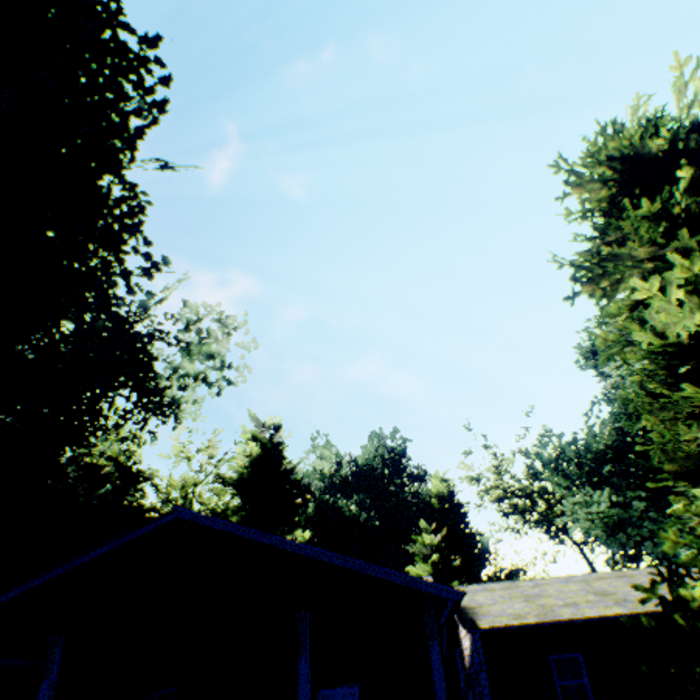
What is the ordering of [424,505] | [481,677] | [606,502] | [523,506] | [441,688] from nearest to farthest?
1. [441,688]
2. [481,677]
3. [606,502]
4. [523,506]
5. [424,505]

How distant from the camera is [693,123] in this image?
1004 centimetres

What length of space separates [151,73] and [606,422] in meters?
28.9

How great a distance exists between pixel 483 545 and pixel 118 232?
64.3 meters

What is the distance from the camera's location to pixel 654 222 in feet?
29.0

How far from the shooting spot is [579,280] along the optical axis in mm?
9932

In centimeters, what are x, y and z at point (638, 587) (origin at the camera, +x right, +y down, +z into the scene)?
(389, 323, 624)

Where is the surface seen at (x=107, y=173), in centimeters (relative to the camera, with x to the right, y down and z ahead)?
(-852, -605, 1866)

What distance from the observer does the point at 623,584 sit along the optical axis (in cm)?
1783

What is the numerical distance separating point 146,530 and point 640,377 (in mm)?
9959

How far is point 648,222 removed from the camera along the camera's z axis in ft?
29.2

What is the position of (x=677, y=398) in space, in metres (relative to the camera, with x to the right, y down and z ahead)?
(4.86, 0.76, 7.18)

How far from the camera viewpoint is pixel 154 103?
703 inches

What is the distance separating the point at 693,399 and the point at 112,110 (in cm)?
1672

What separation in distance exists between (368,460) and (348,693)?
5310cm

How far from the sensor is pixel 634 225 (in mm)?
9024

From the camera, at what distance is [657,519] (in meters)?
32.1

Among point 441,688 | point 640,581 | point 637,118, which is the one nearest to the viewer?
point 441,688

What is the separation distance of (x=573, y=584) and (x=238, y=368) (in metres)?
20.8

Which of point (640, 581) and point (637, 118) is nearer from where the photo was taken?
point (637, 118)

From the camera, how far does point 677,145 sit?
932 cm

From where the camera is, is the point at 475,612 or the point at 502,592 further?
the point at 502,592

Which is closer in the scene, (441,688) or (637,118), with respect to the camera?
(441,688)
